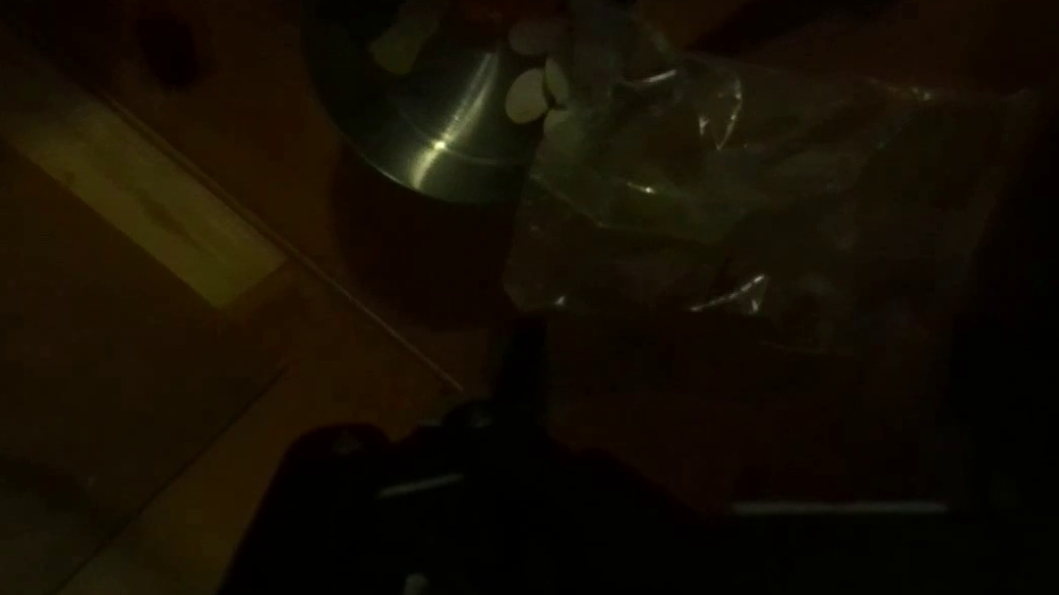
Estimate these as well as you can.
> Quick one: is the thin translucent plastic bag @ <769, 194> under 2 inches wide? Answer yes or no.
no
